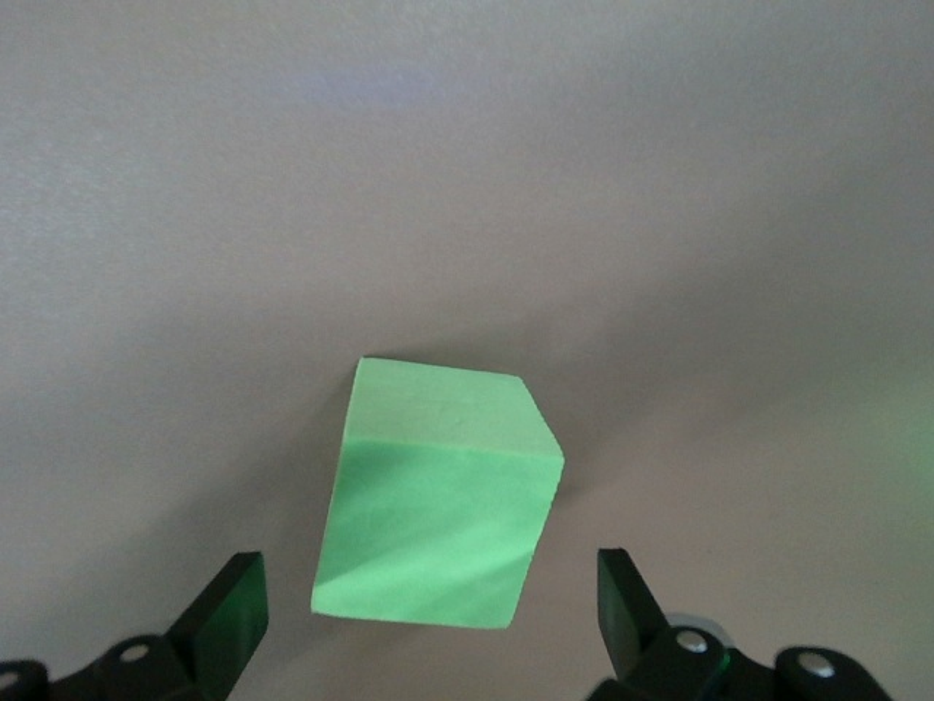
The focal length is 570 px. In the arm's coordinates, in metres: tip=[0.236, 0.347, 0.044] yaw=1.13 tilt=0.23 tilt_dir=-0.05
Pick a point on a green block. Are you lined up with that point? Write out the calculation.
Green block: at (438, 498)
Spot straight below the gripper: (433, 558)
Gap right in the picture ~ 0.002 m
Gap up in the picture ~ 0.029 m
Picture right, in the arm's axes = (cos(yaw), sin(yaw)) = (cos(1.13), sin(1.13)) = (0.427, 0.904)
Picture up, in the arm's axes = (-sin(yaw), cos(yaw)) = (-0.904, 0.427)
Move = gap right * picture right + gap up * picture up = 0.002 * (0.427, 0.904) + 0.029 * (-0.904, 0.427) = (-0.025, 0.014) m
Goal = tip + move = (0.236, 0.347) + (-0.025, 0.014) = (0.211, 0.361) m
Distance to move = sqrt((-0.025)**2 + 0.014**2) = 0.029 m
Lined up (within 0.02 m)? 0.029 >= 0.02, so no
